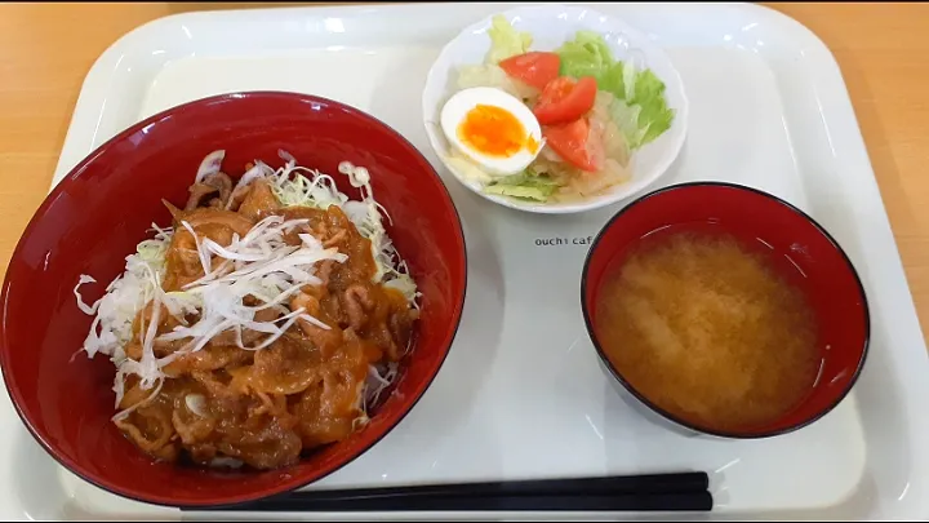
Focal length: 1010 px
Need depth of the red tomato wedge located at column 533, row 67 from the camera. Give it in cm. 49.1 cm.
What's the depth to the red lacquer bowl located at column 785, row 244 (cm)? 41.8 cm.
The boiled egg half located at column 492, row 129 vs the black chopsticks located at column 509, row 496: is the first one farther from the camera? Yes.
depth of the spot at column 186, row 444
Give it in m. 0.385 m.
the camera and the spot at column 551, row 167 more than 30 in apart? No.
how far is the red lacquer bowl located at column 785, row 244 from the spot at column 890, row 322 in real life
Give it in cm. 6.1 cm.
